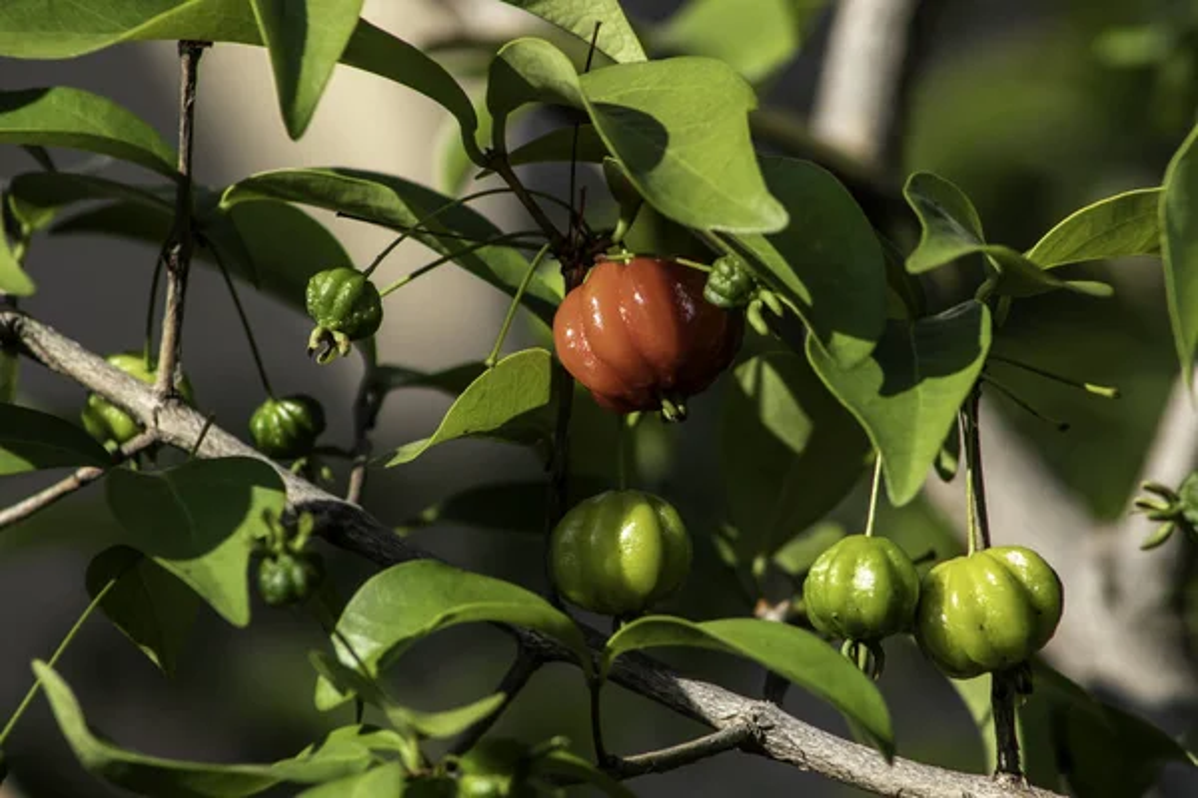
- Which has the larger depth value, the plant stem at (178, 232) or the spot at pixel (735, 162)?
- the plant stem at (178, 232)
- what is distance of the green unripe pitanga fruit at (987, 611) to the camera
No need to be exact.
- approx. 31 centimeters
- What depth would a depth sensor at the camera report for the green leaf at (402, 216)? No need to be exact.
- approx. 34 centimeters
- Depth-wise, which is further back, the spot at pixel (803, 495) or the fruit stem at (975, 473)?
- the spot at pixel (803, 495)
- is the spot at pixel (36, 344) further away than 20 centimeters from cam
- yes
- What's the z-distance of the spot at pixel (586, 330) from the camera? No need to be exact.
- approx. 33 centimeters
